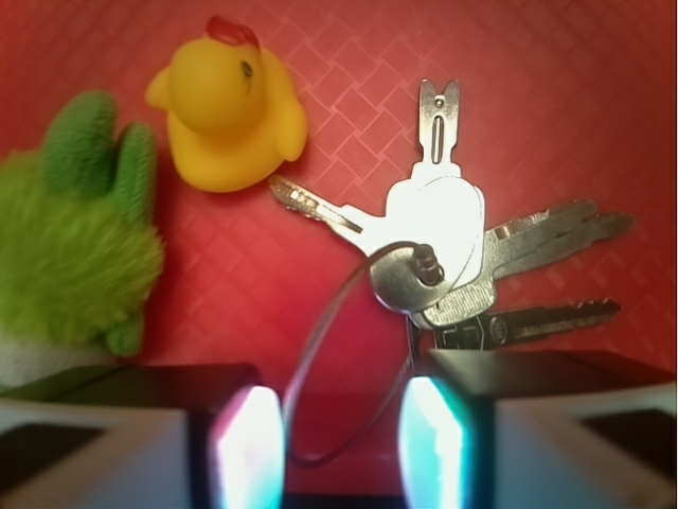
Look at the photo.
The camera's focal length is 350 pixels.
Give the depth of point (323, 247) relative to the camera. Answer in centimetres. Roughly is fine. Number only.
9
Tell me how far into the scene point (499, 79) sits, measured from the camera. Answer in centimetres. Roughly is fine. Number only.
8
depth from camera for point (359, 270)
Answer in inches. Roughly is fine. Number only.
3
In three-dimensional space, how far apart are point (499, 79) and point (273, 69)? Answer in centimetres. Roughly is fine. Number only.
5
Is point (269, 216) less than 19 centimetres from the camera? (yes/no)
yes
